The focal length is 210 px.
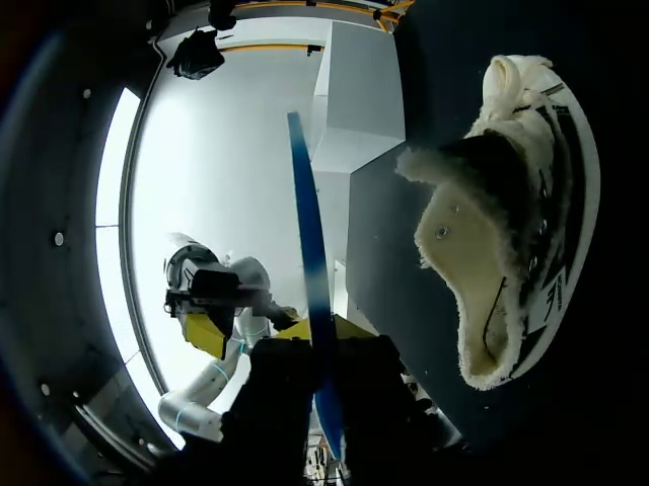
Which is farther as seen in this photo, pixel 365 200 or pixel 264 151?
pixel 264 151

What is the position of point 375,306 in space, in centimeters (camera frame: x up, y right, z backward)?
(-14.7, 11.2, -45.8)

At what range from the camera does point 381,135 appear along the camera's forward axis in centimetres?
32.0

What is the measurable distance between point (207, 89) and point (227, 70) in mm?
245

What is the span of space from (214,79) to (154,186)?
3.374 ft

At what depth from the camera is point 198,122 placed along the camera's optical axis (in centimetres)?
126.1

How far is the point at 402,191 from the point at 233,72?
184.0 centimetres

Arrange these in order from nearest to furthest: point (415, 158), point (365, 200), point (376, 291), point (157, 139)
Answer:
point (415, 158), point (376, 291), point (365, 200), point (157, 139)

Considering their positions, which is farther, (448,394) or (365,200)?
(365,200)

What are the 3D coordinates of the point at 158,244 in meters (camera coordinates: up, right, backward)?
(-0.027, -1.328, -1.314)

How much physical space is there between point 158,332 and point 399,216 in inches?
84.02

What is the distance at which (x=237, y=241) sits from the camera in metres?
1.409

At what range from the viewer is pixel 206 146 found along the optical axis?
1.300 m

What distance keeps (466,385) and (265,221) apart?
143.1 centimetres

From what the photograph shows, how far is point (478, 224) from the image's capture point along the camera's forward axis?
11.9 centimetres

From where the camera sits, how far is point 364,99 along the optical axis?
0.306 metres

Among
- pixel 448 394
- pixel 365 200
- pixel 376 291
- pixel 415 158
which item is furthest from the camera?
pixel 365 200

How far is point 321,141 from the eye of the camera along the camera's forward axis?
374 millimetres

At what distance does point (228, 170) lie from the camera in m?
1.350

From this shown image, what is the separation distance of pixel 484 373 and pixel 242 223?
149.1 cm

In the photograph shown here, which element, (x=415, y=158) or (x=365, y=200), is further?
(x=365, y=200)

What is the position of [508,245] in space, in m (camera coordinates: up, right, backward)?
(-0.002, 0.065, -0.055)

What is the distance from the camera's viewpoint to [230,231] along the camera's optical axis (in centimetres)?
139.4
